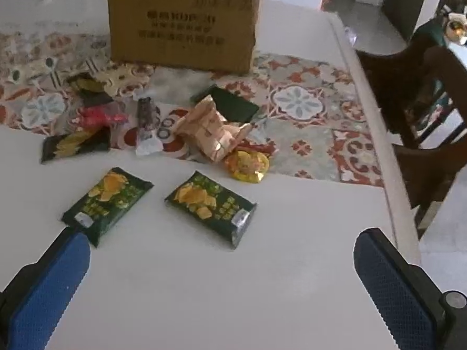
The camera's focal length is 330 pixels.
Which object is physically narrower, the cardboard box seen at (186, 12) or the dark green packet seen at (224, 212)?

The dark green packet

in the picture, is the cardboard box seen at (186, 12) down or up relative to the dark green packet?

Up

